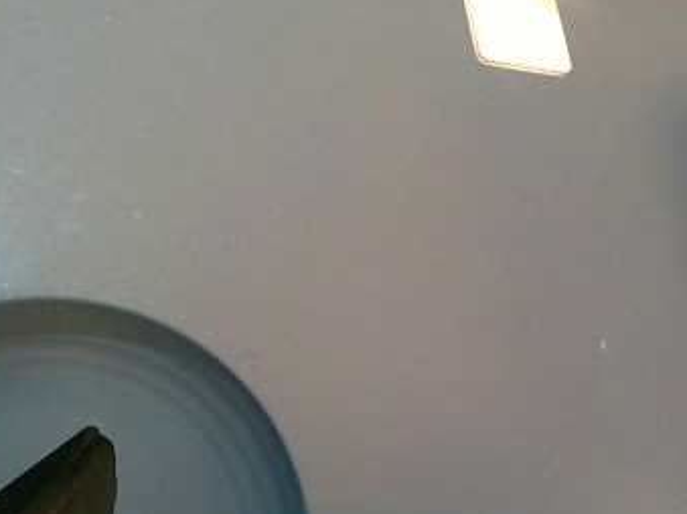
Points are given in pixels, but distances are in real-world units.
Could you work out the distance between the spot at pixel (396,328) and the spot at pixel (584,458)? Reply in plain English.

It's about 4.6 inches.

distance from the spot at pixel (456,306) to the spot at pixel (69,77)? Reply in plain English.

roughly 9.1 inches

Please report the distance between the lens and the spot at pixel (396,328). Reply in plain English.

The spot at pixel (396,328) sits about 15.9 inches away.

